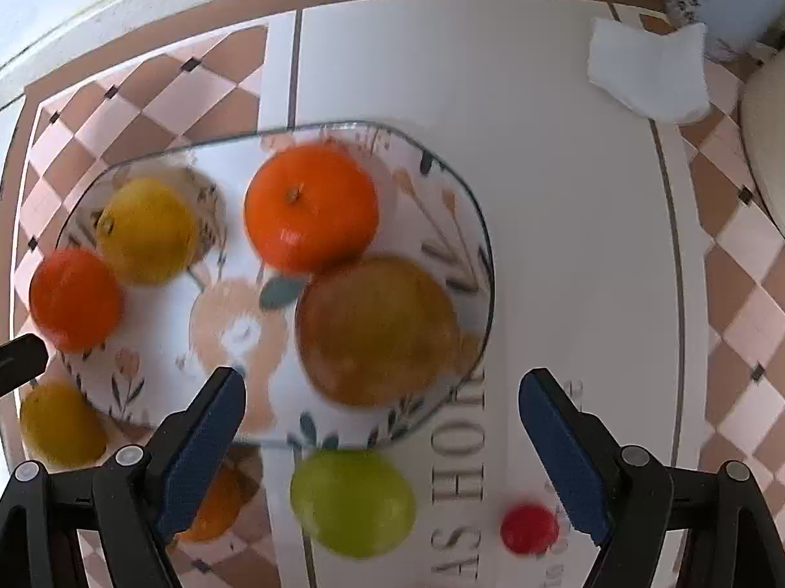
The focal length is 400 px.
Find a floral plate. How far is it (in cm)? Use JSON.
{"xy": [169, 376], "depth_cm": 20.4}
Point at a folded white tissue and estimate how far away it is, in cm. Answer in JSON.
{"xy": [650, 71], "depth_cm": 18.6}
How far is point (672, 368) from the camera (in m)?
0.18
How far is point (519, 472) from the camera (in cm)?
18.4
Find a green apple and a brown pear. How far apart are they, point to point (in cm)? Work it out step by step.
Green apple: at (352, 503), depth ~ 14.9 cm
Brown pear: at (377, 331), depth ~ 13.5 cm
Difference across the image ~ 8.0 cm
Depth difference = 14.9 - 13.5 = 1.4 cm
Total distance = sqrt(difference across the image**2 + depth difference**2) = sqrt(8.0**2 + 1.4**2) = 8.1 cm
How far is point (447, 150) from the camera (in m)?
0.21
